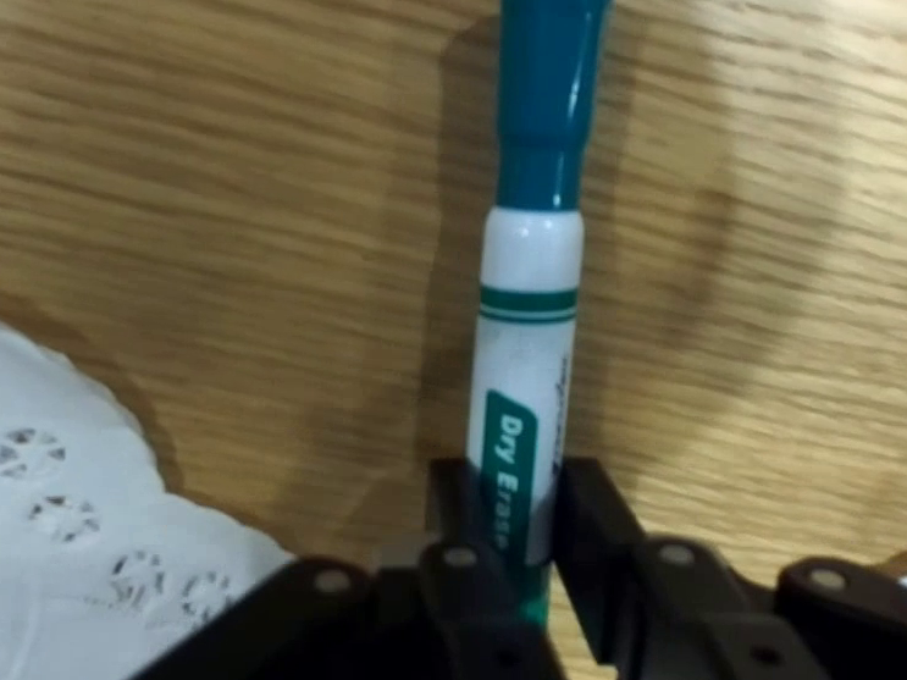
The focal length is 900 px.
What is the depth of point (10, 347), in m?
0.17
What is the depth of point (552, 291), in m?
0.15
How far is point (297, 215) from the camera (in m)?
0.16
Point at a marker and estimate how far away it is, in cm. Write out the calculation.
Location: (546, 53)
Edges: (481, 291), (577, 302)
Size in pixels = sqrt((577 - 481)^2 + (302 - 291)^2) = 97 px
True size: about 1.6 cm
Depth = focal length * true size / size in pixels = 900 * 1.6 / 97 = 14.8 cm
